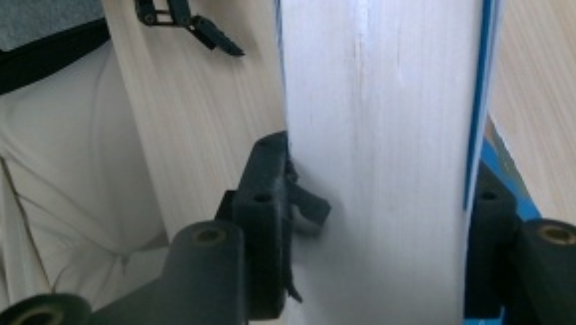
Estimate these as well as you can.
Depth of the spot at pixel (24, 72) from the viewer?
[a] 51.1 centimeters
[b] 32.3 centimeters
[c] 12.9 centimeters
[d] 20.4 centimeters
a

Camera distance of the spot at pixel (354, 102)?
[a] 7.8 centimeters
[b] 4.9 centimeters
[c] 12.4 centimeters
a

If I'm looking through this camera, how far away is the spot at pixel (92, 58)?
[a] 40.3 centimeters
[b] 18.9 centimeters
a

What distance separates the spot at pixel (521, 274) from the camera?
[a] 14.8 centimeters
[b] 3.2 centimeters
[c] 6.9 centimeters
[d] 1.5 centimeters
c

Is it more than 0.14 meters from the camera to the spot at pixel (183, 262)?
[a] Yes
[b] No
b

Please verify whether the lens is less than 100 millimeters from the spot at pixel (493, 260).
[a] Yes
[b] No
a

